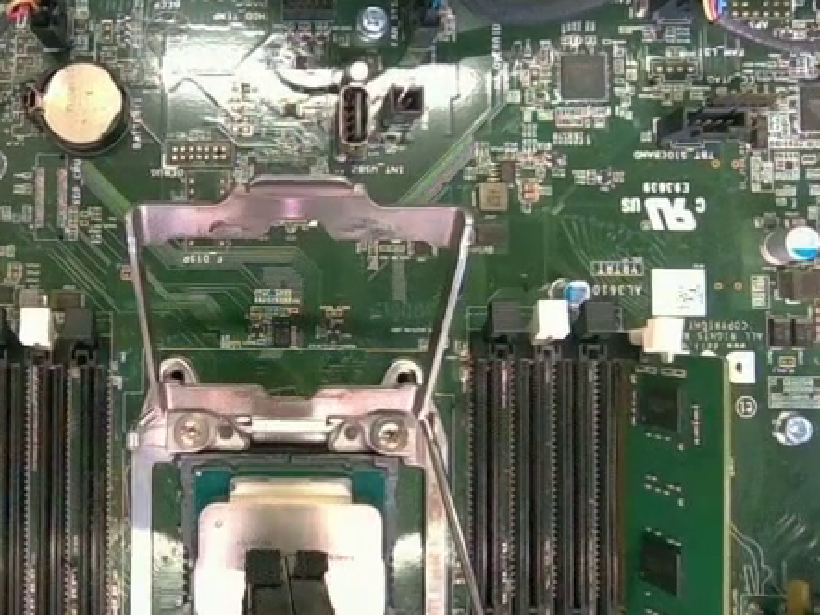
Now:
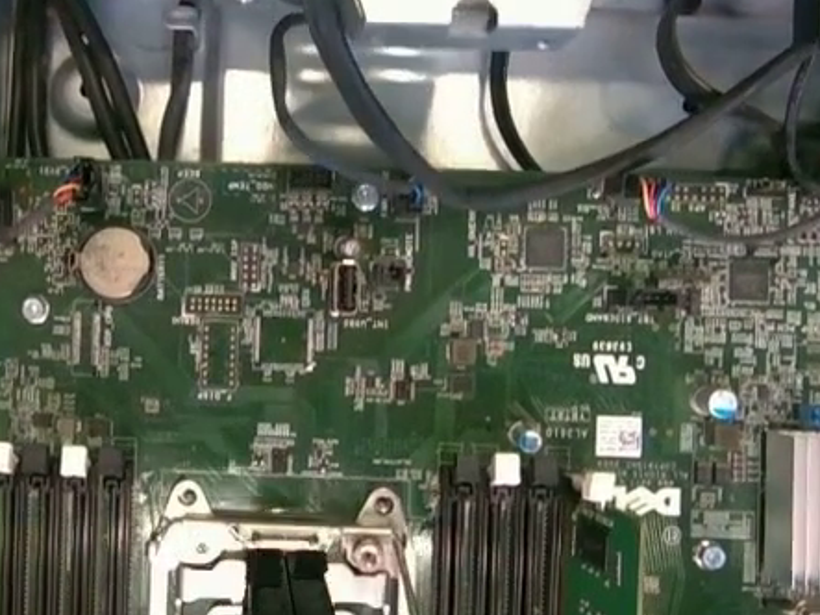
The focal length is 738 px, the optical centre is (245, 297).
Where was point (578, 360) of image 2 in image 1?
[627, 205]
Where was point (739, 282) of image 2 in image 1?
[812, 108]
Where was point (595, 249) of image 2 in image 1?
[641, 76]
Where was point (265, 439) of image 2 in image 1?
[264, 308]
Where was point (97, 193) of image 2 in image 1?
[61, 32]
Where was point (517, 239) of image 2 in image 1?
[550, 68]
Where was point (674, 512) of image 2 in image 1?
[748, 379]
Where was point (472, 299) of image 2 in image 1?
[500, 138]
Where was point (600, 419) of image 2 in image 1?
[656, 273]
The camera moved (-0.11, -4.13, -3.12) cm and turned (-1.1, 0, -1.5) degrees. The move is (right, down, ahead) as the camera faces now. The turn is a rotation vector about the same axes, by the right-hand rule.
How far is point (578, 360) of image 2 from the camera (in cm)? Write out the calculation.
Match in image 1: (627, 205)
Lens distortion: small
With the camera's turn undone = (627, 205) rotated by (1.1, 0, 1.5) degrees = (630, 201)
Disparity in y = 201 - 360 = -159 px
Pixels from centre = 201 - 297 = -96 px
Depth = (focal length * move down - pixels from centre * move ahead) / disparity = (738 * (-4.13) - (-96) * (-3.12)) / (-159) = (-3047.94 - 299.52) / (-159) = -3347.46 / (-159) = 21.1 cm
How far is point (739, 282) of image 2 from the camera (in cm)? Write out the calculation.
Match in image 1: (812, 108)
Lens distortion: too large to triangulate
Depth by eye ~ 20.7 cm
